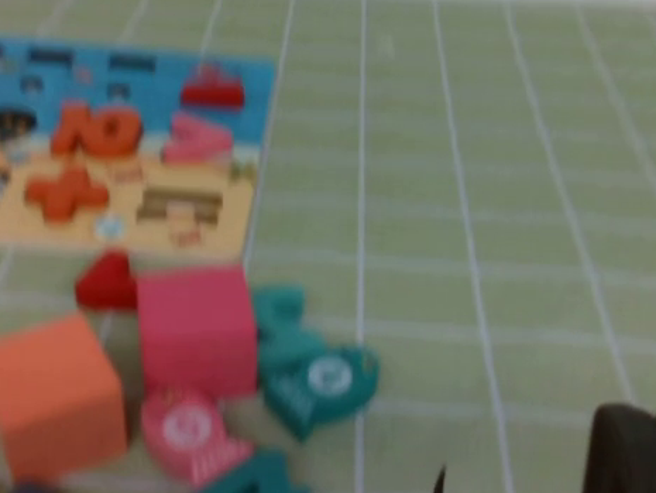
point 55,113 observed depth: 41.4 cm
straight-line distance point 55,113 to point 157,177: 7.6 cm
point 281,161 camera depth: 40.1 cm
point 473,12 depth (from camera): 56.0 cm
